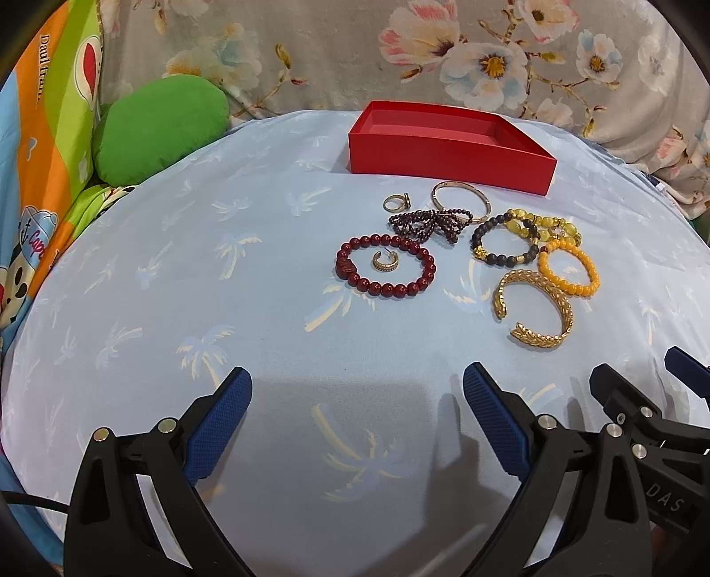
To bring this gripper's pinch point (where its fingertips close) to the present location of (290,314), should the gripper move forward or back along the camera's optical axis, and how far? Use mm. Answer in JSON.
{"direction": "forward", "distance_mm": 25}

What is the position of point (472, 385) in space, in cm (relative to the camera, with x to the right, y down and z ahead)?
(4.9, 4.1, 10.3)

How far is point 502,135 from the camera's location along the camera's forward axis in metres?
0.363

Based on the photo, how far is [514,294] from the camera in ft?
0.518

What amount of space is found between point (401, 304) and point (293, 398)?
80 mm

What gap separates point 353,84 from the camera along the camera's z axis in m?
0.496

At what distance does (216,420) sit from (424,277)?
138 millimetres

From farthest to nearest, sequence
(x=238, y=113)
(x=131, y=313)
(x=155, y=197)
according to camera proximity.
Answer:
(x=238, y=113) → (x=155, y=197) → (x=131, y=313)

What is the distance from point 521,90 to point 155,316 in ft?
2.569

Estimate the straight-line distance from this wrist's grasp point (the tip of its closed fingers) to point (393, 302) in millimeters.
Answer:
45

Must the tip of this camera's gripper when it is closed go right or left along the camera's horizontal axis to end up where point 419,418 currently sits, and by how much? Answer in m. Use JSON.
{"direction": "right", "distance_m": 0.029}

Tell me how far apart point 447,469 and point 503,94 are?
2.377ft

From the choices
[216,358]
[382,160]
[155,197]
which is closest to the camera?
[216,358]

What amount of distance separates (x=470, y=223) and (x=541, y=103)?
0.611 meters

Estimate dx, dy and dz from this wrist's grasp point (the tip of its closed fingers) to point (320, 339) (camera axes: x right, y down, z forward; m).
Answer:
(-0.018, -0.007, 0.013)

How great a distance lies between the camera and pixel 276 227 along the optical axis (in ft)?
0.707

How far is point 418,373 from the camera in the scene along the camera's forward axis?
0.419 feet

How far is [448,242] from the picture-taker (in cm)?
19.6

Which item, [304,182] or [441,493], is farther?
[304,182]

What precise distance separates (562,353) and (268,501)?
17.3 centimetres

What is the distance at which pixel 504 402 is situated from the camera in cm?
7.8

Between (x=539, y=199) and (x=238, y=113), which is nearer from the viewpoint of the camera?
(x=539, y=199)

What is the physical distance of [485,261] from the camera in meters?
0.180

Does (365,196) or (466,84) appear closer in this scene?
(365,196)

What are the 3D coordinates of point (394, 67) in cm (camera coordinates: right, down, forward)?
(8.6, -48.4, 45.1)

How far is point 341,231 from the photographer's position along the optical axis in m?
0.207

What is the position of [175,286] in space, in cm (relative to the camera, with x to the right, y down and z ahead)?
(-13.7, -0.2, 17.6)
